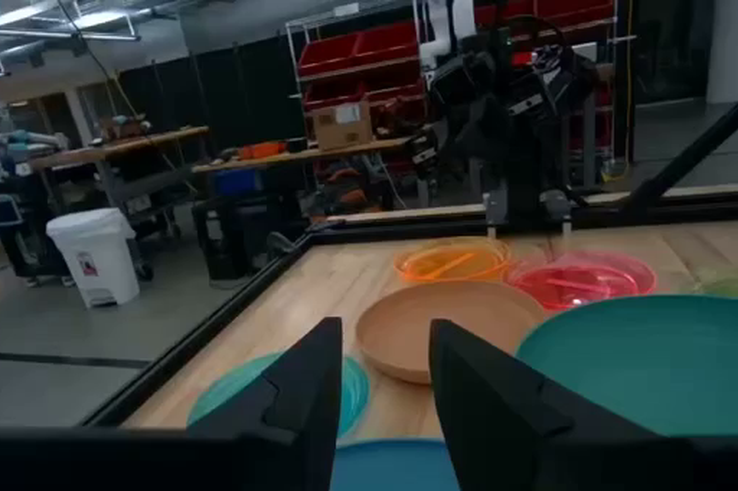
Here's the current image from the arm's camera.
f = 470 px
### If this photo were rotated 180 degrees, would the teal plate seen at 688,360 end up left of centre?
Yes.

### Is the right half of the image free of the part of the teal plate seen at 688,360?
No.

